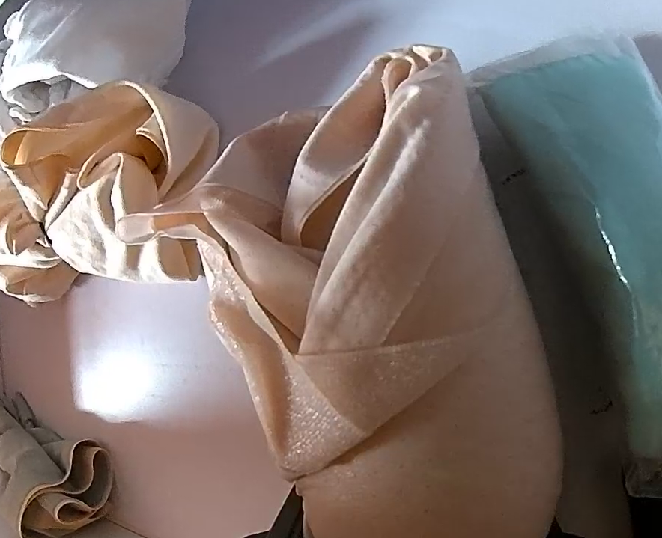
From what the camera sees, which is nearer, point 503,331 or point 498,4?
point 503,331

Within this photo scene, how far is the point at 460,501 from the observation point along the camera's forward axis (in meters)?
0.072

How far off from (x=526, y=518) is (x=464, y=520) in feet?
0.042

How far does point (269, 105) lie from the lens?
179mm

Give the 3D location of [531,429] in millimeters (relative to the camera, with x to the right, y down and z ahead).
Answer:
(37, 29, 76)

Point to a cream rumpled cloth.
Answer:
(98, 209)

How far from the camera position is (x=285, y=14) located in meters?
0.181

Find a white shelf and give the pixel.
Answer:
[163,374]

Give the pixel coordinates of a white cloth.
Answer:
(88, 37)

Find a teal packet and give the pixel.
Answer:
(635,254)

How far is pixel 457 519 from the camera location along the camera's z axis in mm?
72

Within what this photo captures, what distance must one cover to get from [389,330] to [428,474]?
0.088 feet

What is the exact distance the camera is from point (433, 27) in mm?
144

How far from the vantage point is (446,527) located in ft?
0.236

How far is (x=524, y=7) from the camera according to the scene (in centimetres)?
12.8

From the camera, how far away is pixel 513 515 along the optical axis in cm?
7.1

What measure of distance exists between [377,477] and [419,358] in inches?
0.94

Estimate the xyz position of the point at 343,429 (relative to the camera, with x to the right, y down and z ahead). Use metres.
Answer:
(0.002, 0.029, 0.080)

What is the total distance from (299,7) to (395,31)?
5.1cm

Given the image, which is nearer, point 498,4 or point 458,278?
point 458,278
